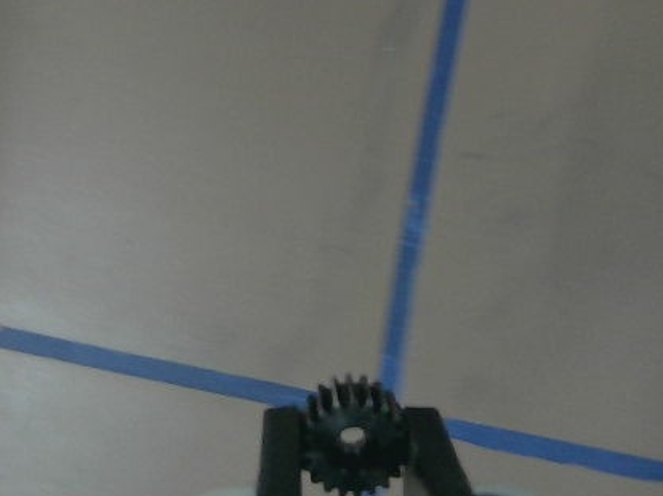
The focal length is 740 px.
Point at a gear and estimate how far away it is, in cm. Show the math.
Location: (354, 431)
Edges: (305, 436), (405, 436)
Apparent span = 405 - 305 = 100 px
Actual span ≈ 2.0 cm
Depth = focal length × actual span / apparent span = 740 × 2.0 / 100 = 14.8 cm
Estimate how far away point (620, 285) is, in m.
0.32
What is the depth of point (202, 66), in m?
0.33
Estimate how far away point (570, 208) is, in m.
0.32
